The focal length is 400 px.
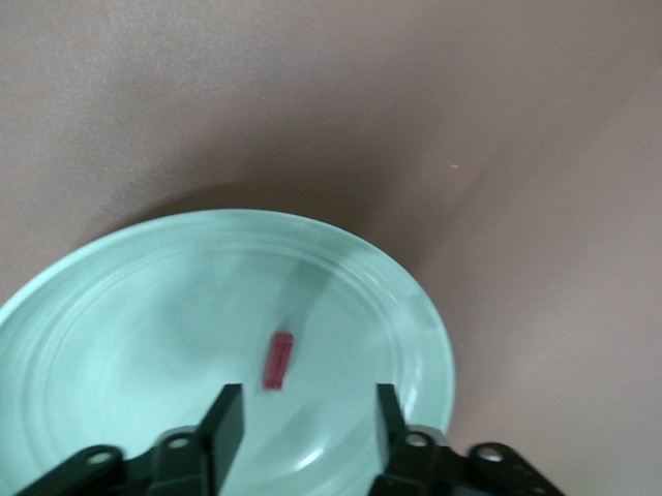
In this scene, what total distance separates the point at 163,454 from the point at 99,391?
77mm

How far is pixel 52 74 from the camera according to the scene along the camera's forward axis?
0.133 meters

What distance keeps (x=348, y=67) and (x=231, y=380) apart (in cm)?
14.2

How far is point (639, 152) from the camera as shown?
7.98 inches

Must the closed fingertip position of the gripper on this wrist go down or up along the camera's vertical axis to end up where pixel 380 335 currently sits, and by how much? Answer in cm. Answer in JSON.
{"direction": "up", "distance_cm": 2.4}

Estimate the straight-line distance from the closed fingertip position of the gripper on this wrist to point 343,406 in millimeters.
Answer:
39

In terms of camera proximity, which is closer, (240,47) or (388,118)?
(240,47)

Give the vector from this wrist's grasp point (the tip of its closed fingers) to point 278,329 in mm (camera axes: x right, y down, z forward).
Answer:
(-14, -28, 12)

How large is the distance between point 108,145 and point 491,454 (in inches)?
6.21

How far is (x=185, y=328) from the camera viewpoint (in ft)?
0.546

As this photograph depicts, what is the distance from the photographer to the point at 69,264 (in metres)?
0.128

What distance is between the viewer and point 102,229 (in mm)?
151

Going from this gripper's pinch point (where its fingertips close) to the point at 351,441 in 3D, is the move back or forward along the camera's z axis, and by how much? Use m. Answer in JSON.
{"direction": "forward", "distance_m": 0.040}

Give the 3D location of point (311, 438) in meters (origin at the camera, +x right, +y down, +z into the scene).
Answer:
(-0.011, 0.093, 0.199)

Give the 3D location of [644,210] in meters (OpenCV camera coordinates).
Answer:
(0.169, -0.023, 0.216)

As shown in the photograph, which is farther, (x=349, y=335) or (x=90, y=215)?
(x=349, y=335)

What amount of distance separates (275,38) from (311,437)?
0.179 metres

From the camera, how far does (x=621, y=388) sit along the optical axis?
259 millimetres

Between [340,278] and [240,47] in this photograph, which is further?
[340,278]

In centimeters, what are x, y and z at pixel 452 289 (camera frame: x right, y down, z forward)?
(5.9, 1.9, 20.1)

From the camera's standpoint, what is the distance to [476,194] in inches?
7.36

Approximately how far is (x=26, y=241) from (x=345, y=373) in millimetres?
141

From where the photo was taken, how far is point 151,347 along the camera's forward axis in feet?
0.543

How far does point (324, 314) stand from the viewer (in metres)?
0.178

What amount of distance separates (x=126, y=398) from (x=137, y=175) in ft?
0.311
